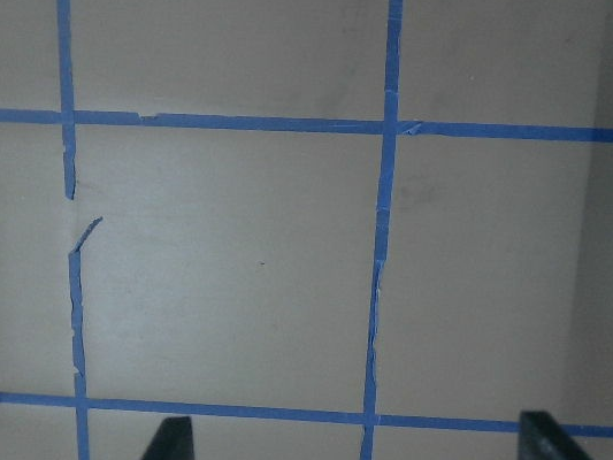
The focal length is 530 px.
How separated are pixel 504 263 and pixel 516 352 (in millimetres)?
76

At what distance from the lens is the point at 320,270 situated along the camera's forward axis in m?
0.426

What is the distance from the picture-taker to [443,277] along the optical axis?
0.420 meters

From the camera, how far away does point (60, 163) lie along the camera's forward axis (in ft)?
1.381

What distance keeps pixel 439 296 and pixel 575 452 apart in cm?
30.8

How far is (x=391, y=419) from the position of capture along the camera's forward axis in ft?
1.469

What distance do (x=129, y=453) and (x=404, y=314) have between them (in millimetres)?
270

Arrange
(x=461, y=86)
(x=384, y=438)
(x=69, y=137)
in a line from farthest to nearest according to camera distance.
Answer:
(x=384, y=438)
(x=69, y=137)
(x=461, y=86)

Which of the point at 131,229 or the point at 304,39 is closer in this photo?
the point at 304,39

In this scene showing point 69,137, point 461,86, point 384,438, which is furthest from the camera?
point 384,438

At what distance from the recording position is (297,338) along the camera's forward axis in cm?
43.8

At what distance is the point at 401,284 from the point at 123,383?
25.0 centimetres

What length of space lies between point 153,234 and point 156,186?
0.038 meters

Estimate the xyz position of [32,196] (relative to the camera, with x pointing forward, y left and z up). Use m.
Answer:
(0.428, 0.218, 0.027)

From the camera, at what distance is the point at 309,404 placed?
1.475 ft

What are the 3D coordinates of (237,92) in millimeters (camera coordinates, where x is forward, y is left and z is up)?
(402, 52, 104)

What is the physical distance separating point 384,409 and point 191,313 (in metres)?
0.181

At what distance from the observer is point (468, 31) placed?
38.3 cm

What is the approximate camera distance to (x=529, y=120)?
39.2 centimetres

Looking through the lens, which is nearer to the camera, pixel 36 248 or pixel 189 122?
pixel 189 122

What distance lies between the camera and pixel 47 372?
18.05 inches

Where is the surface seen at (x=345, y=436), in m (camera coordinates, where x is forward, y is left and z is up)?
(0.454, -0.033, -0.176)
